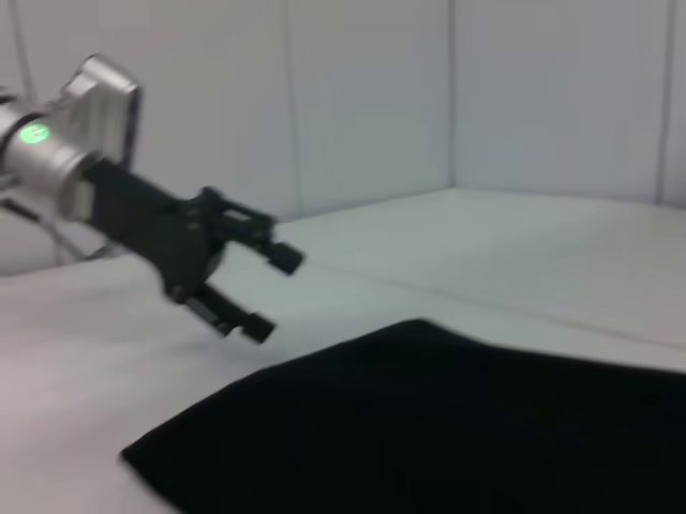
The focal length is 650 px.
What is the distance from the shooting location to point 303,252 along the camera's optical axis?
83.8cm

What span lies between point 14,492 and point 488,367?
0.29 metres

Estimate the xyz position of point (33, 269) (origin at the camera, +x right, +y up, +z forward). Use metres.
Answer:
(-0.385, -0.013, 0.800)

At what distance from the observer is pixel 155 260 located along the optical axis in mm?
453

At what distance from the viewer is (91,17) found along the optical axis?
2.634 ft

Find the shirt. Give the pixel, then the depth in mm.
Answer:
(429, 428), 360 mm

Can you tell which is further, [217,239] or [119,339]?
[119,339]

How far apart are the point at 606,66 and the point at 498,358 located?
77.7 centimetres

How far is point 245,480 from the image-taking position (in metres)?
0.32

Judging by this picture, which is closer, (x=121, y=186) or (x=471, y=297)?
(x=121, y=186)

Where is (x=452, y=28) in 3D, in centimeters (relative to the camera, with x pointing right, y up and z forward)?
(19.8, 44.1, 124.8)

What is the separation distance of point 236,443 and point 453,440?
0.12 metres

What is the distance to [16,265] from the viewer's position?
0.79 metres

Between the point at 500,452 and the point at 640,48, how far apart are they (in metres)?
0.88

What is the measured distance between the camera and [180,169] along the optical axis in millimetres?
919

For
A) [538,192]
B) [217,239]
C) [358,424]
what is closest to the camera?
[358,424]

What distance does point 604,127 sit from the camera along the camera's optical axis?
108.1cm

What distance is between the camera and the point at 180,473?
0.33m
